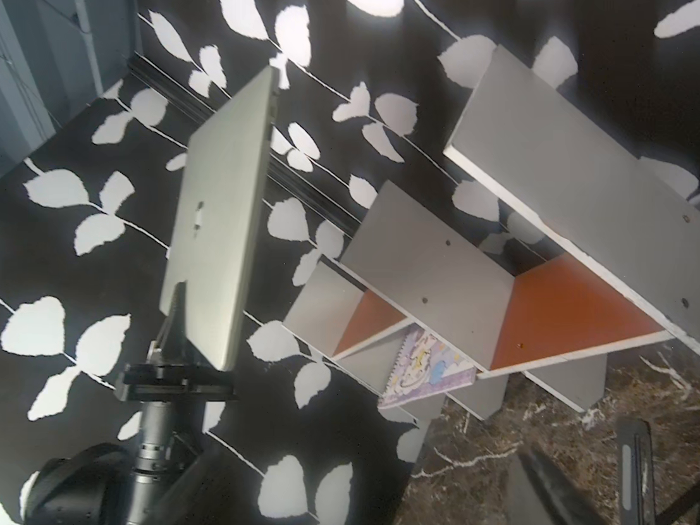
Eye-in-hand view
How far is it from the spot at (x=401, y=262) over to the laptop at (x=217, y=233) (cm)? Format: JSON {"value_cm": 27.8}
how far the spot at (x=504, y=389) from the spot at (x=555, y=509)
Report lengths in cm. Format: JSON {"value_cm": 68.8}
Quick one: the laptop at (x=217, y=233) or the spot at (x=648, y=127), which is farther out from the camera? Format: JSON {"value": "spot at (x=648, y=127)"}
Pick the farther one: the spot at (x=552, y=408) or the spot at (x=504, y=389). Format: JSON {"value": "spot at (x=504, y=389)"}
